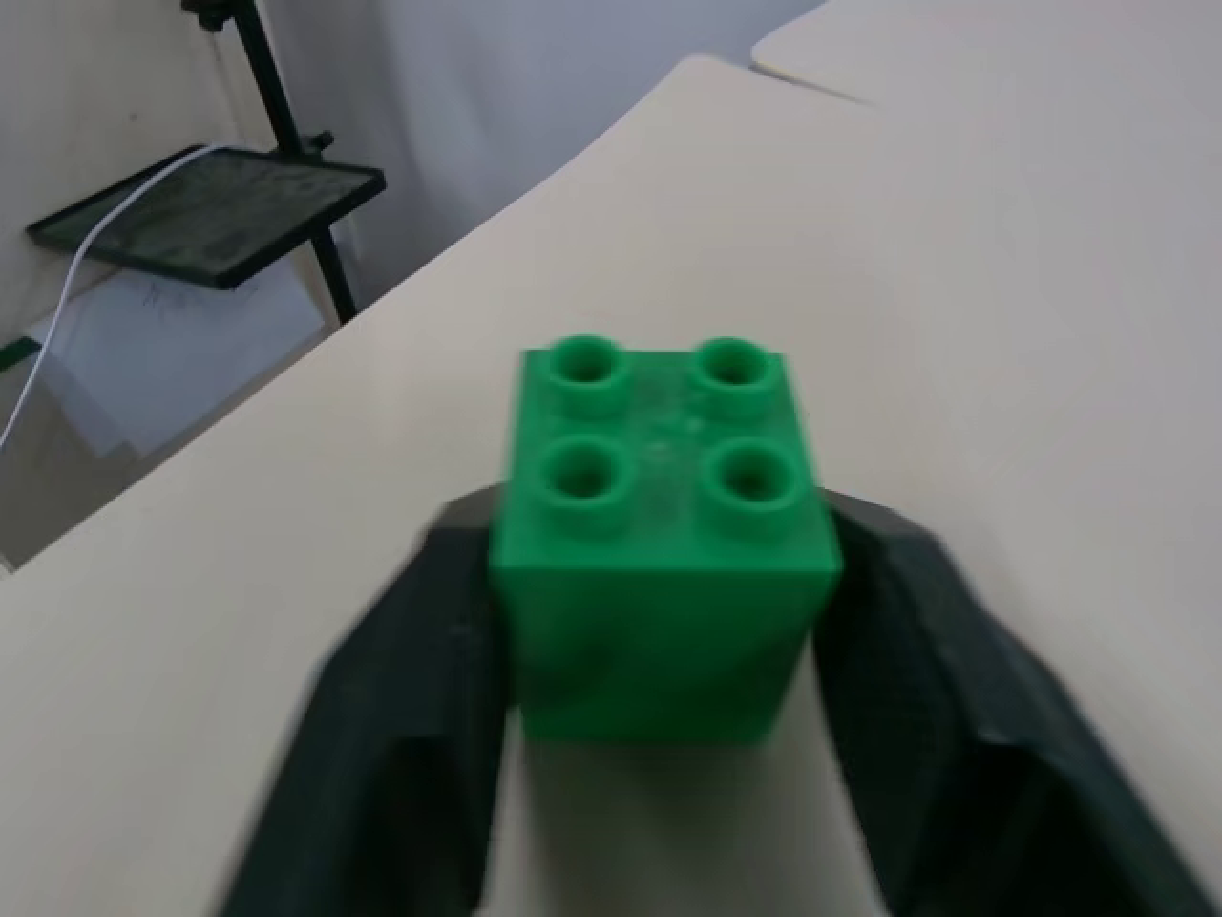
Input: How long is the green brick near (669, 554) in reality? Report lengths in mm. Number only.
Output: 46
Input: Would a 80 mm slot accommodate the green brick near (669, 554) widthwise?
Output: Yes.
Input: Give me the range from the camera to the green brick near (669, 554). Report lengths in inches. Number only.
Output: 2.7
